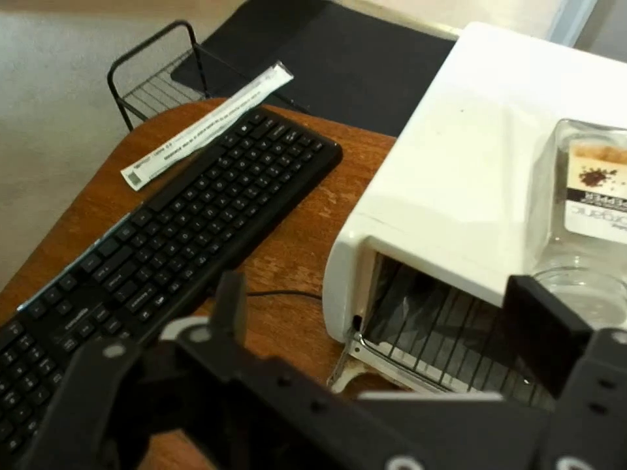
How much is the distance from the bottle at (588,209) to the oven grill at (467,162)? 3.3 inches
How much is the distance from the spot at pixel (407,416) to the spot at pixel (72,197)? 64.7 inches
How much is the distance from the spot at pixel (313,203) to the spot at pixel (6,24)? 84.8 inches
How much is the distance from the spot at pixel (368,69) to the spot at pixel (12,394)? 65.9 inches
